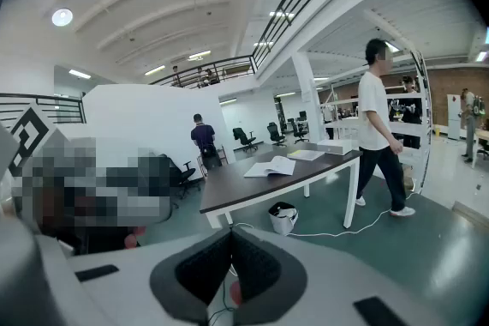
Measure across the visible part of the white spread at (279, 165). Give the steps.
True size ≈ 35.3 cm
Opposite edges: (251, 167), (295, 165)
Apparent size = √((295 - 251)² + (167 - 165)²) = 44 px
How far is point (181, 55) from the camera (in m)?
4.324
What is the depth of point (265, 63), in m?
3.255
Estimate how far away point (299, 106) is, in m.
5.527
